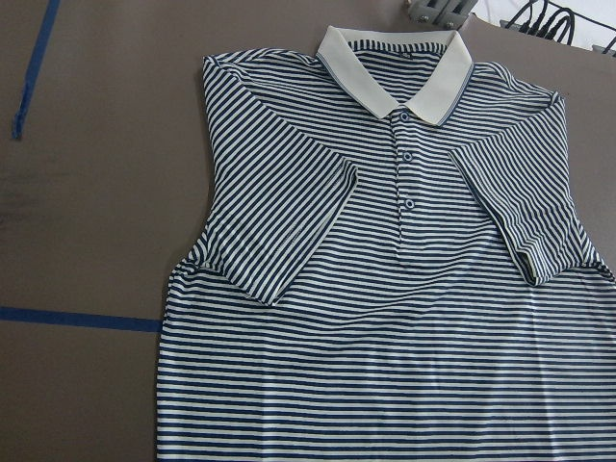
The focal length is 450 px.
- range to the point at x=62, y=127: 0.392 meters.
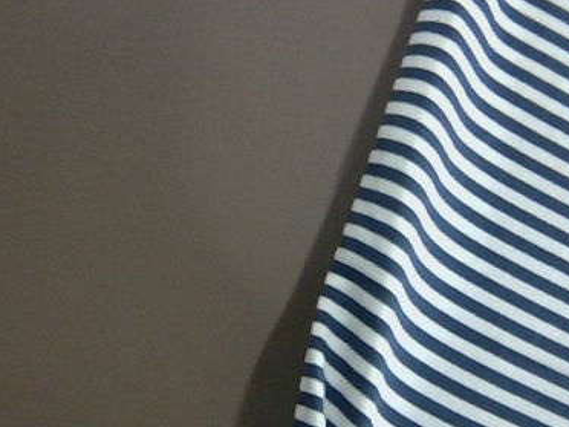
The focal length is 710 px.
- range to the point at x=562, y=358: 0.173 meters.
